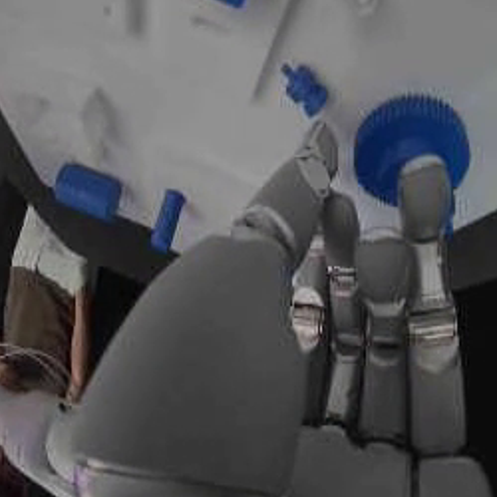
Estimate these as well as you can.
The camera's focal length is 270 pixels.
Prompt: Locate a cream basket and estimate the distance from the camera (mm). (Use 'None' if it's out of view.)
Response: None

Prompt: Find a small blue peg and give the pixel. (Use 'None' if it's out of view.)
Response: (303, 88)

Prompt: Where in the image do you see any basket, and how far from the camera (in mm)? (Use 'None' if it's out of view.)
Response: None

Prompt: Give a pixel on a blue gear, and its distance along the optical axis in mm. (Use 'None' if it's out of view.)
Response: (412, 146), 107 mm

